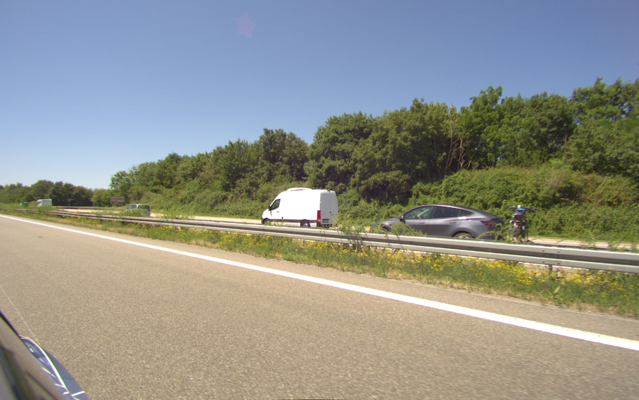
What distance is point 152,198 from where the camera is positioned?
76250 mm

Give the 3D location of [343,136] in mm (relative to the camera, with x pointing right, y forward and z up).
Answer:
(3680, 41357, 7526)

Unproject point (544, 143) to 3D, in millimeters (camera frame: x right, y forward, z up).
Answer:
(25743, 37072, 6013)

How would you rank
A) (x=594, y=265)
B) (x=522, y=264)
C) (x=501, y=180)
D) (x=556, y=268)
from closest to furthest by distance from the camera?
(x=594, y=265) → (x=556, y=268) → (x=522, y=264) → (x=501, y=180)

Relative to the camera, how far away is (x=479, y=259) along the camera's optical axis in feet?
22.2

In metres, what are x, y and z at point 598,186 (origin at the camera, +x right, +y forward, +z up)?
(20.47, 23.93, 0.85)

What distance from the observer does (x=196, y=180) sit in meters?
67.9

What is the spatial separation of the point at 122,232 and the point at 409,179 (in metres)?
25.6

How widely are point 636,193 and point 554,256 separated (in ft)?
79.2

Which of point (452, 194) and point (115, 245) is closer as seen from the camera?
point (115, 245)

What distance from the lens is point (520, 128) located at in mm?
34434

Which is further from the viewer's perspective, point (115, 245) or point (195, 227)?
point (195, 227)

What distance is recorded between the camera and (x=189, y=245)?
487 inches

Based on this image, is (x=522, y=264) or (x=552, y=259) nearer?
(x=552, y=259)

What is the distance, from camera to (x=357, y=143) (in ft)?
133

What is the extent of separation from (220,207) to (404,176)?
3151 cm

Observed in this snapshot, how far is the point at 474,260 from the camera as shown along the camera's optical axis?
270 inches

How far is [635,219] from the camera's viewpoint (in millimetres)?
7753

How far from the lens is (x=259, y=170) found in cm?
5499

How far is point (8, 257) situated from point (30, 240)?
5710mm

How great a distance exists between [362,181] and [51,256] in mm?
30004

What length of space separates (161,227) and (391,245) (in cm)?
1334

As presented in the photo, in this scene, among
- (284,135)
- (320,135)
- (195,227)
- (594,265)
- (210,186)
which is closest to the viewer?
(594,265)
